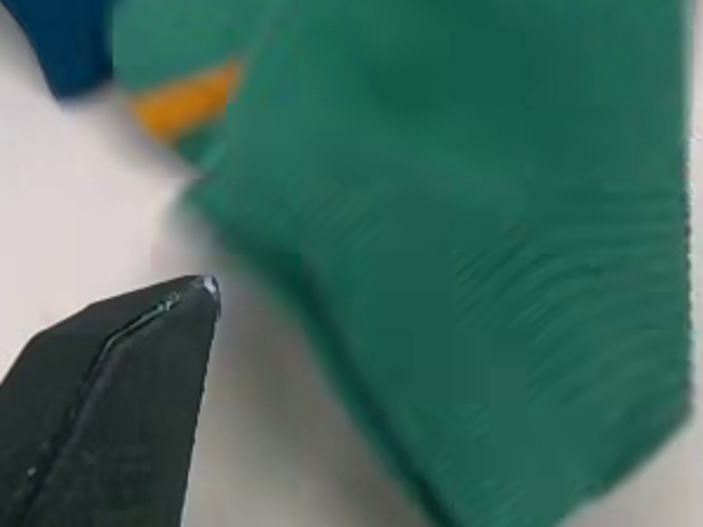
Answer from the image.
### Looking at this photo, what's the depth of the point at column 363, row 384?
Roughly 4.9in

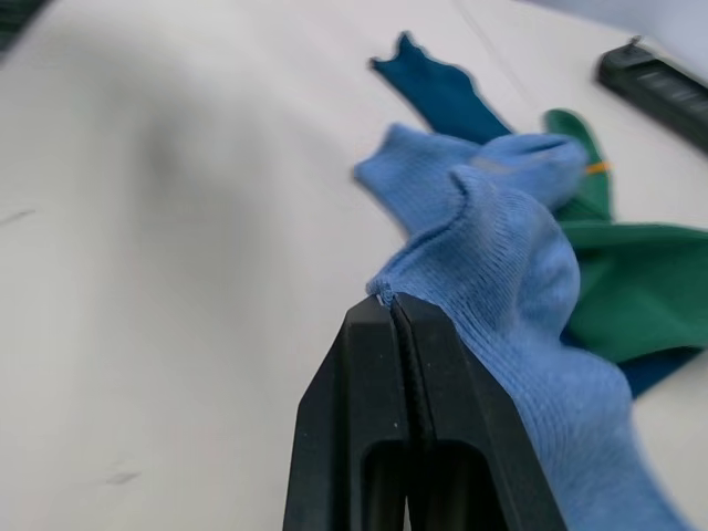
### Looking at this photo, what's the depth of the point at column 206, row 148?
Roughly 8.9in

